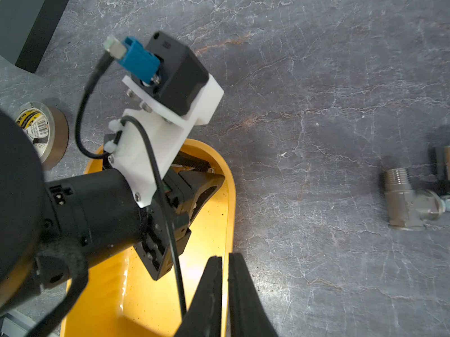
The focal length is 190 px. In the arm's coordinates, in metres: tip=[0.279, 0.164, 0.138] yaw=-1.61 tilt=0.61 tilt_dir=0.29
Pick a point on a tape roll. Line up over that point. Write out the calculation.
Tape roll: pixel (41, 120)
Going straight down, the gripper lands at: (251, 223)
Offset right in the picture ≈ -0.329 m
Offset up in the picture ≈ 0.134 m
Picture right, in the arm's axes = (cos(yaw), sin(yaw)) = (cos(-1.61), sin(-1.61)) = (-0.039, -0.999)
Picture up, in the arm's axes = (-sin(yaw), cos(yaw)) = (0.999, -0.039)
Move = offset right × picture right + offset up × picture up = -0.329 × (-0.039, -0.999) + 0.134 × (0.999, -0.039) = (0.147, 0.323) m
New position = tip + move = (0.279, 0.164) + (0.147, 0.323) = (0.426, 0.487) m
Length of the move = √(0.147² + 0.323²) = 0.355 m
Lined up before moving (within 0.02 m)? 0.355 ≥ 0.02, so no
